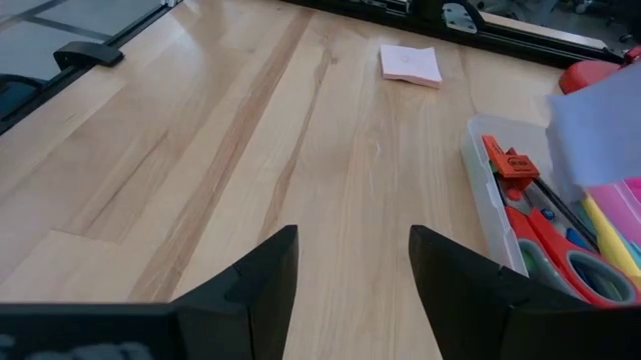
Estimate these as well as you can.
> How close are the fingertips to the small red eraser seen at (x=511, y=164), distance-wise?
24.1 centimetres.
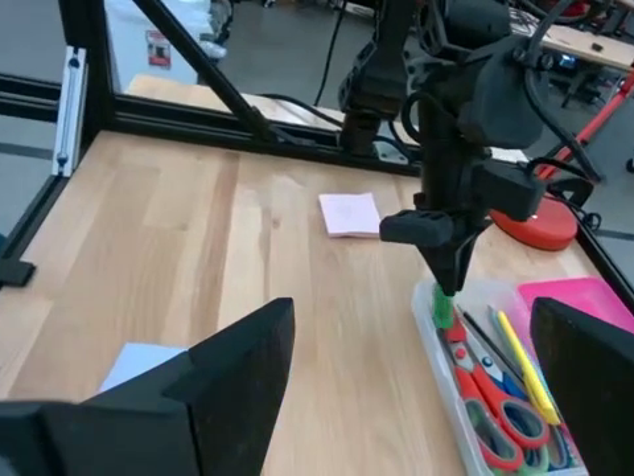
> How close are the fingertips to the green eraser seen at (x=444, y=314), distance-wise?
34.8 centimetres.
